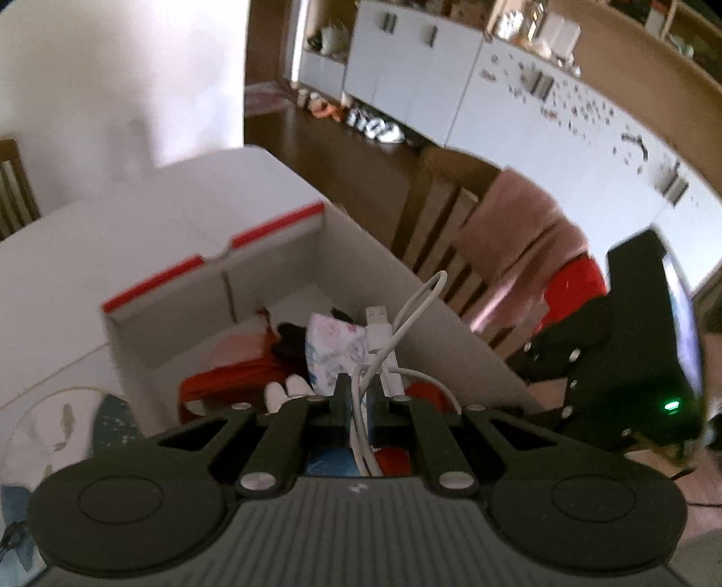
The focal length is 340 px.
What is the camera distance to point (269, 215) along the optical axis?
421mm

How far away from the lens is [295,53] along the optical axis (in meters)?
2.27

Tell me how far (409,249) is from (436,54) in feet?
5.00

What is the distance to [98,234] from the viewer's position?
1.146 ft

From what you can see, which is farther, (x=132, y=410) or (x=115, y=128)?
(x=115, y=128)

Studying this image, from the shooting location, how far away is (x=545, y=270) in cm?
52.5

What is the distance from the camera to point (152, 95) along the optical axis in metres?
0.81

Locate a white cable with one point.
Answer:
[397,333]

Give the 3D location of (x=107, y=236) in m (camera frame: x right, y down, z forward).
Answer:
(-0.331, -0.085, 0.351)

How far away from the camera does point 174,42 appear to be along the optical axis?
0.72m

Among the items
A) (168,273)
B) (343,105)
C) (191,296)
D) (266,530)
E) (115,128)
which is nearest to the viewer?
(266,530)

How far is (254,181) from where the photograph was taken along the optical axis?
45.8 centimetres

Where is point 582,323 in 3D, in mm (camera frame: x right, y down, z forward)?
(146, 15, 184)

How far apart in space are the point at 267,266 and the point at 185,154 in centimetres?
111.3

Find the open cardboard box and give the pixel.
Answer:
[215,325]

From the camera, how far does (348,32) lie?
6.591 ft

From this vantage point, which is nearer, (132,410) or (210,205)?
(132,410)

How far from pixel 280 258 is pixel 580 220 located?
5.535 feet

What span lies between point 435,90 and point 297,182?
5.589 ft
